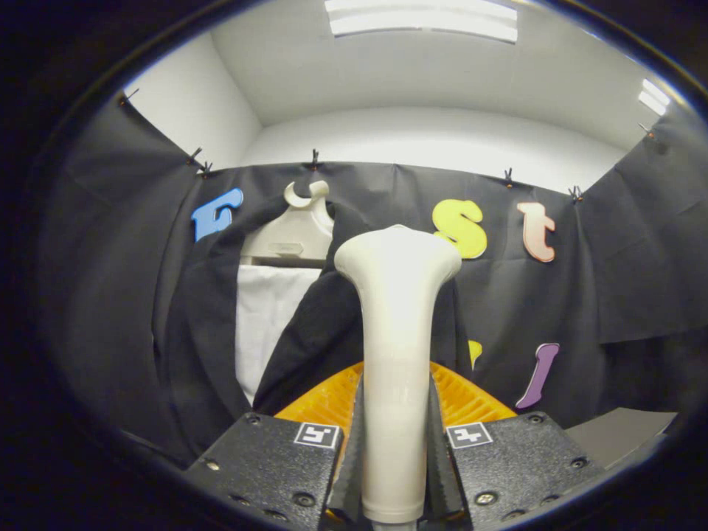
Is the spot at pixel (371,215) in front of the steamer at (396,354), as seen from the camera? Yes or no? No.
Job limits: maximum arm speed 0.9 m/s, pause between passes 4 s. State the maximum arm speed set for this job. 0.9 m/s
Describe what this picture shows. A gripper holds a white handheld device with a flared head in front of a dark garment on a white hanger, with colorful letters on a black cloth backdrop.
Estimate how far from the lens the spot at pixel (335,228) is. About 11.4 inches.
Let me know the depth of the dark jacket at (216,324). About 8.7 inches.
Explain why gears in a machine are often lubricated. Lubrication reduces friction and wear between the gear teeth.
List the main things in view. White handheld device, gripper, dark garment, hanger, colorful letters, black cloth, ceiling light
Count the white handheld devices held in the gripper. One
